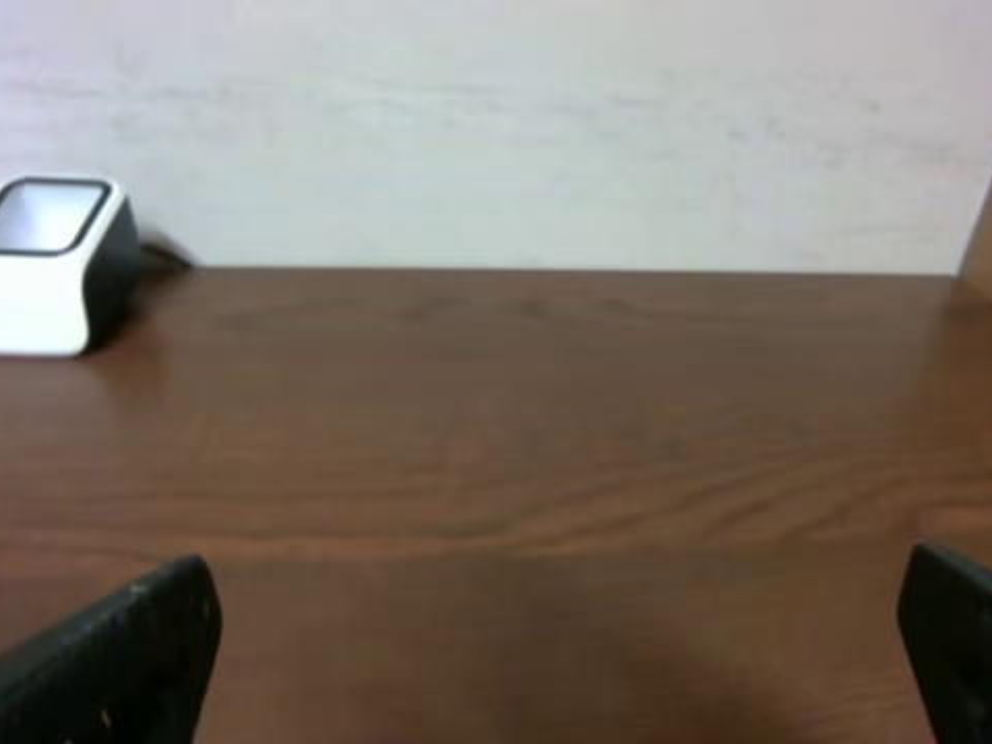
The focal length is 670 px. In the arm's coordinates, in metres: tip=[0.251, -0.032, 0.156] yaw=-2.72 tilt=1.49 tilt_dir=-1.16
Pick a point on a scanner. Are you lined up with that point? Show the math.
Scanner: pixel (34, 265)
Where the gripper would land, going straight down: below the image
Error right in the image ≈ -0.309 m
Error up in the image ≈ 0.315 m
Image right, in the arm's axes = (cos(yaw), sin(yaw)) = (cos(-2.72), sin(-2.72)) = (-0.912, -0.409)
Image up, in the arm's axes = (-sin(yaw), cos(yaw)) = (0.409, -0.912)
Move = error right * image right + error up * image up = -0.309 * (-0.912, -0.409) + 0.315 * (0.409, -0.912) = (0.411, -0.161) m
New position = tip + move = (0.251, -0.032) + (0.411, -0.161) = (0.662, -0.193) m
Distance to move = sqrt(0.411^2 + (-0.161)^2) = 0.441 m
Lined up (within 0.02 m)? 0.441 >= 0.02, so no
